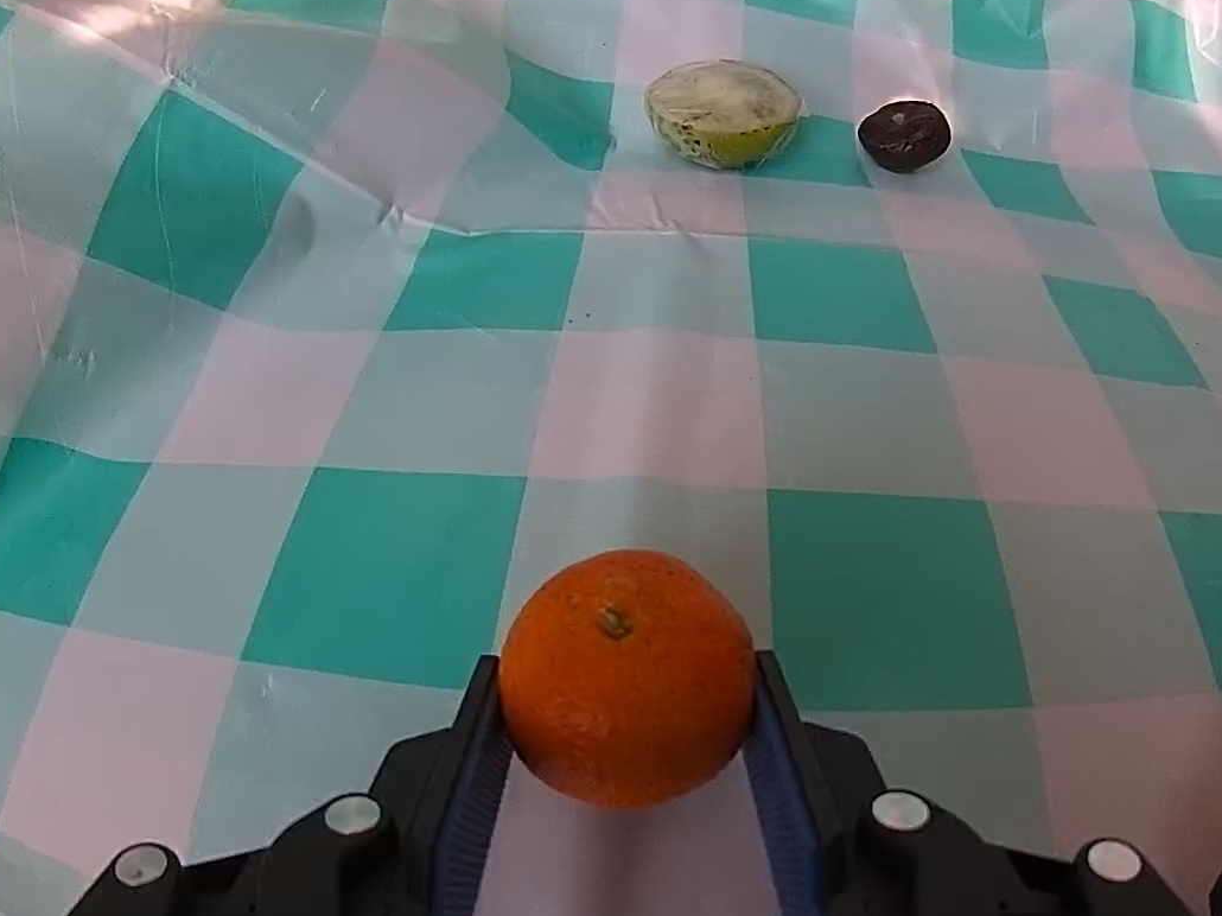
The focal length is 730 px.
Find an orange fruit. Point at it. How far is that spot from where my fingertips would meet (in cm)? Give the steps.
Where the fingertips would meet: pixel (628, 687), depth ≈ 13.1 cm
Orange fruit: pixel (623, 682), depth ≈ 9.8 cm
Forward = object depth − fingertip depth = 9.8 − 13.1 = -3.3 cm
Right of the fingertips ≈ -0.1 cm
Down from the fingertips ≈ -0.9 cm
Total distance = √(forward² + right² + down²) = √((-3.3)² + (-0.1)² + (-0.9)²) = 3.4 cm
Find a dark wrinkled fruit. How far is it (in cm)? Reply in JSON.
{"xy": [901, 137], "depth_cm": 27.3}
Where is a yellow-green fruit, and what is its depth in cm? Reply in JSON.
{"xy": [729, 115], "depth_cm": 25.6}
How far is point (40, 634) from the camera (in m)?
0.141
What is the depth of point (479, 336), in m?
0.209
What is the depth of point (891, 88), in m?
0.303
